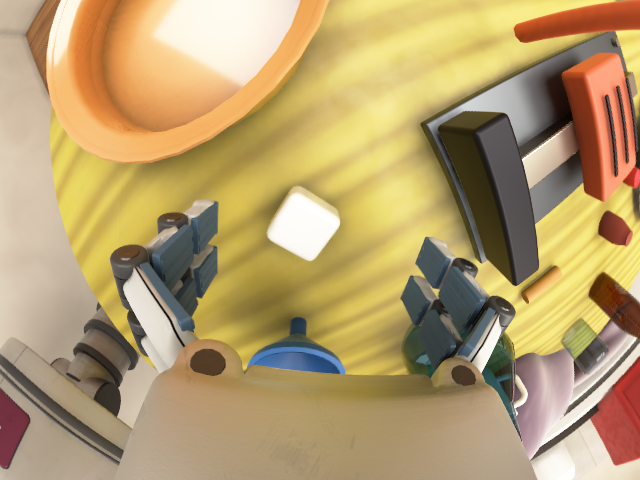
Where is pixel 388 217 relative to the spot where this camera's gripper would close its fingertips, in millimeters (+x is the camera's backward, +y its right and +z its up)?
(-47, 54, 27)

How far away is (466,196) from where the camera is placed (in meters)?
0.172

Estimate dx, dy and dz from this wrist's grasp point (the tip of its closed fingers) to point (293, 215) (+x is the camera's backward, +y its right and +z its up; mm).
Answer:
(-15, -16, 25)

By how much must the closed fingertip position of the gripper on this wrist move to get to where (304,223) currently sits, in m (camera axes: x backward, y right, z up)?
(-0.018, -0.009, 0.020)

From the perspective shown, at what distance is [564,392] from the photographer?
0.895 feet

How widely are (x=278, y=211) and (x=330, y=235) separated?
0.127 ft

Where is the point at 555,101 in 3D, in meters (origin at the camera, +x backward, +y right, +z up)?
(-0.135, 0.211, 0.124)

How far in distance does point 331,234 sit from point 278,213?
3.8 centimetres

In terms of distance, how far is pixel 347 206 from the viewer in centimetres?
19.1

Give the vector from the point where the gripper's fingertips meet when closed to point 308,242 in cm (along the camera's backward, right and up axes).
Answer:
(-2.4, -0.7, 0.7)

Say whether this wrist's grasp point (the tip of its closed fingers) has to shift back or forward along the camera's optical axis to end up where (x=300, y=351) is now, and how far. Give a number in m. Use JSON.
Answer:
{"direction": "forward", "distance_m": 0.019}

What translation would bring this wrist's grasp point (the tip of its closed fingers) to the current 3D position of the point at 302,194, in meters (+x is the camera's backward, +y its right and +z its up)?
(-0.015, -0.011, 0.038)

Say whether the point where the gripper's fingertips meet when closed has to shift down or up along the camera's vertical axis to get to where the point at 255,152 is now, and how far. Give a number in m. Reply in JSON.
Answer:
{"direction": "up", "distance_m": 0.071}

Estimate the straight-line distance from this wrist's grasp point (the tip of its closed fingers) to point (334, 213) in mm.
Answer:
36

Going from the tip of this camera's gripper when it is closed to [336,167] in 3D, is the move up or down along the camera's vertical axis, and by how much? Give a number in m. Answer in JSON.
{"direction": "up", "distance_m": 0.061}

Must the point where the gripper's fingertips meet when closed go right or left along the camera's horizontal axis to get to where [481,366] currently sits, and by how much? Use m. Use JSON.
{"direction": "right", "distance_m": 0.052}

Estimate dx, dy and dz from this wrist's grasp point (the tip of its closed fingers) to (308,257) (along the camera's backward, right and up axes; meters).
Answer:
(-0.029, -0.007, -0.003)

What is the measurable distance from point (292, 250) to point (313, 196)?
0.131ft

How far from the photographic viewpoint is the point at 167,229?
0.312 ft

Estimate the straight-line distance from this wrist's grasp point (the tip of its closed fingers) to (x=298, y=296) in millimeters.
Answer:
92
